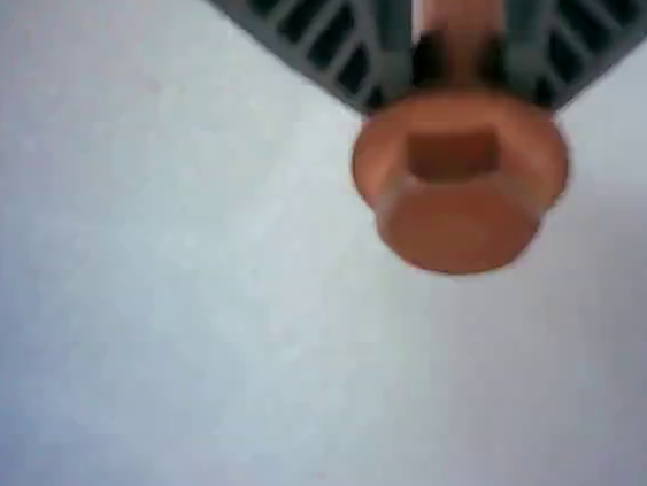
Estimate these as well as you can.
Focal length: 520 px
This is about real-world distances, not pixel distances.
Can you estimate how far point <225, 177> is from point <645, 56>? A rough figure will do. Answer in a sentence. I get 4 inches.
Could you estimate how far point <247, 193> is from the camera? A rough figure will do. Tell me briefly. Close to 5 inches.
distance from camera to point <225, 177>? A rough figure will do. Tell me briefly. Around 5 inches.
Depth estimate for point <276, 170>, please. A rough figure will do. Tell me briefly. 5 inches from the camera.
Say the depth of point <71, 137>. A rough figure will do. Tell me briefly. Somewhere near 5 inches.
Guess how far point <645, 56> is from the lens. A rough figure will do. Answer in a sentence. I'd estimate 5 inches.
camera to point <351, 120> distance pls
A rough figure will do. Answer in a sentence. Its depth is about 5 inches.
